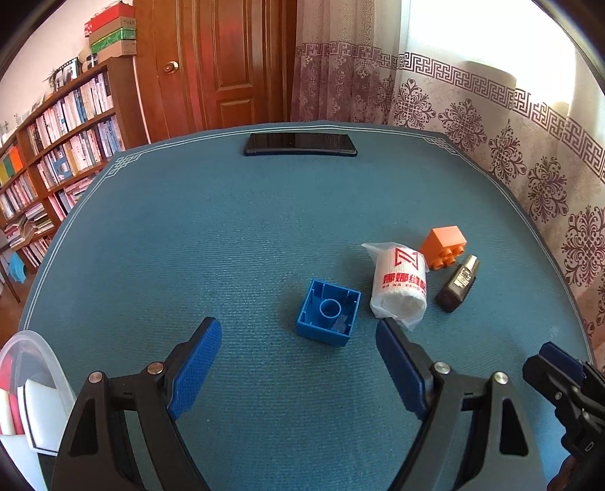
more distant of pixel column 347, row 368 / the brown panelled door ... The brown panelled door.
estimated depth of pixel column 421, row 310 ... 12.8 cm.
